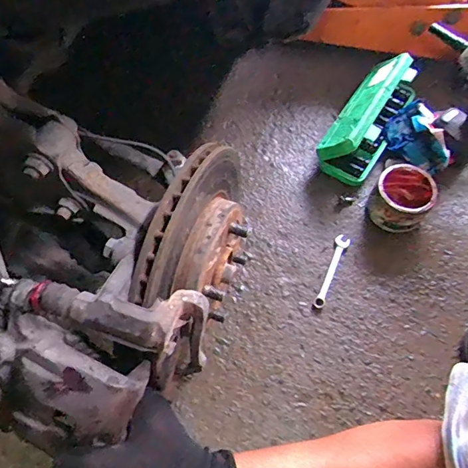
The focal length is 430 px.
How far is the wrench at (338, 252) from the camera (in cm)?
77.4
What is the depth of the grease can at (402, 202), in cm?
79.7
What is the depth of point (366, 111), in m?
0.82
